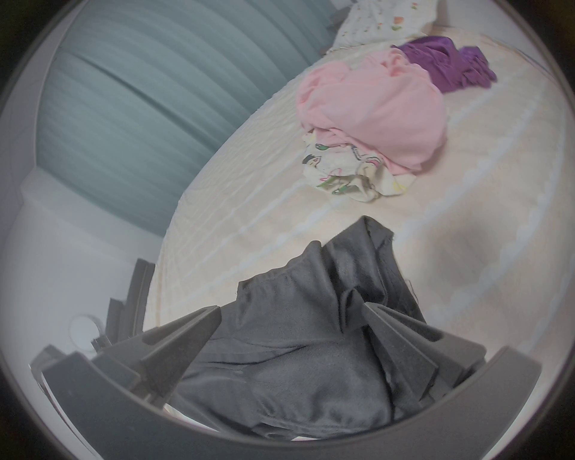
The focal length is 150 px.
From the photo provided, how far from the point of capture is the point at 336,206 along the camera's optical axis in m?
0.184

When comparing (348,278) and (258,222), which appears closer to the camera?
(348,278)

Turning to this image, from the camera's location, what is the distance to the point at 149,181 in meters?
1.324

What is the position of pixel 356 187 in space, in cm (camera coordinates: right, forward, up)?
(7.9, 16.4, 5.0)

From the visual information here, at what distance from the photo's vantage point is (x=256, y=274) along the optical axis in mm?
223

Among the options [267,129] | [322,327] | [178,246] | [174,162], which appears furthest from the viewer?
[174,162]

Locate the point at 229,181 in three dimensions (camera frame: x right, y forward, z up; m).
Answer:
(-0.191, 0.479, 0.163)

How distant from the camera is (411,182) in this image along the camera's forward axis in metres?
0.133

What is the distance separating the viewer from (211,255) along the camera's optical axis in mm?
341

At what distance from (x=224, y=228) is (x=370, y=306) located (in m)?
0.341

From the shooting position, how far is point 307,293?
14.0 cm

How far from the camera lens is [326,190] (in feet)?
0.662

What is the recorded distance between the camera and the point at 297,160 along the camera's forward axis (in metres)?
0.279

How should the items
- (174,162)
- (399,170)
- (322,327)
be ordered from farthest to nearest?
(174,162) → (399,170) → (322,327)

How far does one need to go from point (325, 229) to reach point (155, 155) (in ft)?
5.946

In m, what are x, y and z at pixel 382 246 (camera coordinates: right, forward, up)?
(0.085, 0.125, -0.014)

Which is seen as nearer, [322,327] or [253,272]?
[322,327]

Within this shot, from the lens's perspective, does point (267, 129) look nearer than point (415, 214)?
No

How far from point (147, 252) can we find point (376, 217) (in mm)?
2658

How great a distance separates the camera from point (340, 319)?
0.109 metres

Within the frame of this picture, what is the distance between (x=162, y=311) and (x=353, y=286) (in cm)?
68.1

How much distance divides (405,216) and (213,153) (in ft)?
5.260

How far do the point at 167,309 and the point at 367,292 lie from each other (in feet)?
2.012
